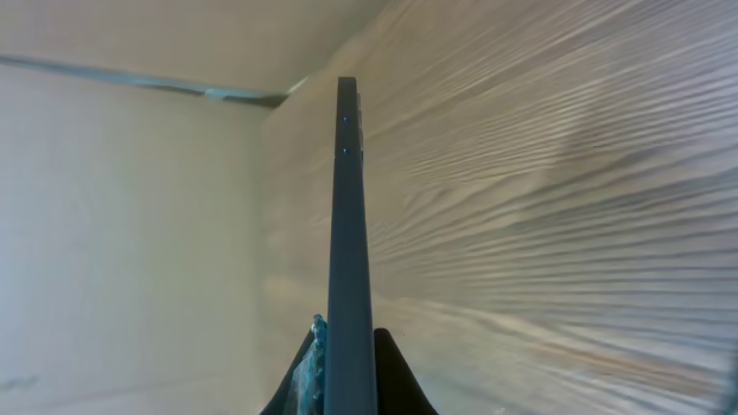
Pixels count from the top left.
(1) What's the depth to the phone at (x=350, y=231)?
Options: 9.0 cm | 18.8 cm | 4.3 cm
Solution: 9.0 cm
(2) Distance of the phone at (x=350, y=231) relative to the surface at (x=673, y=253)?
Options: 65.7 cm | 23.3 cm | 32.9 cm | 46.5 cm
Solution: 23.3 cm
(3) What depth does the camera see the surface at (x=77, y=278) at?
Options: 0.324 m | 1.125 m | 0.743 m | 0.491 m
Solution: 0.743 m
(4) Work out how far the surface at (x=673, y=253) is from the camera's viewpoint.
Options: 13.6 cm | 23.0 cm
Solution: 23.0 cm
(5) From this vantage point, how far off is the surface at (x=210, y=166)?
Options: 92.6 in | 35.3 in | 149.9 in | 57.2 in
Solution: 35.3 in
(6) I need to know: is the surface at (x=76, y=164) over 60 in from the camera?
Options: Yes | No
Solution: No
